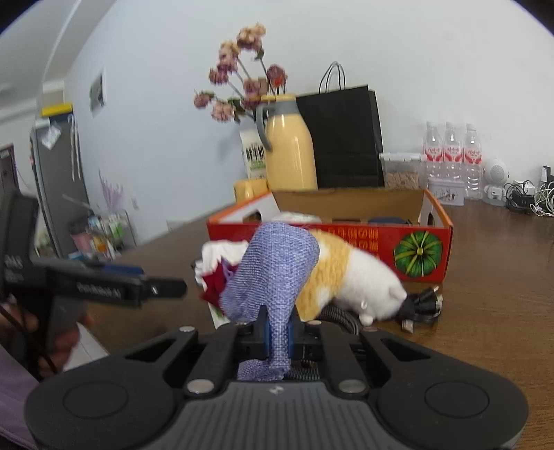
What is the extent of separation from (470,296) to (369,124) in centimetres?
55.1

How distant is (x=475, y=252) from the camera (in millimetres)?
313

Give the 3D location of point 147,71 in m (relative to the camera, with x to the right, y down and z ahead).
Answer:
(-0.769, -1.056, 1.106)

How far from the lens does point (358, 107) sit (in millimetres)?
609

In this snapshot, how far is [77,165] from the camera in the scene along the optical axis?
2057 millimetres

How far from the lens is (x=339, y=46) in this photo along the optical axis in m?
0.63

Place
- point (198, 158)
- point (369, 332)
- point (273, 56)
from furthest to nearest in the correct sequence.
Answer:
point (198, 158)
point (273, 56)
point (369, 332)

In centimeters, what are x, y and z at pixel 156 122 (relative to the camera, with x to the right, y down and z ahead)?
(-68.5, -72.5, 122.0)

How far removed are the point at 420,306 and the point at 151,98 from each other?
1.58m

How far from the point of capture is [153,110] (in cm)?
119.8

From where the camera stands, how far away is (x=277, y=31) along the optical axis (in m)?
0.70

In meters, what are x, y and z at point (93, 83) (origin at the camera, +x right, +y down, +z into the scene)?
(-1.616, -1.468, 1.456)

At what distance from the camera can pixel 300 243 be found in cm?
13.9

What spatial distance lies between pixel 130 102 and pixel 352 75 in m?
1.41

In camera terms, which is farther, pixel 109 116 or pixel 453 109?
pixel 109 116

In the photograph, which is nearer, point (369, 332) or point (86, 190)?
point (369, 332)

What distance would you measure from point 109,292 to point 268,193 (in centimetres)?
42.6

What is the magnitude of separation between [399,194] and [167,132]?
4.072 ft

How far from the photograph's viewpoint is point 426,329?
20.3 centimetres

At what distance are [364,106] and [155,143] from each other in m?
1.20

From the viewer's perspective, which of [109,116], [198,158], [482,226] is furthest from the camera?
[109,116]

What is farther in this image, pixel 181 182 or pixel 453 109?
pixel 181 182

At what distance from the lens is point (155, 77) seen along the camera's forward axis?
1.09 m
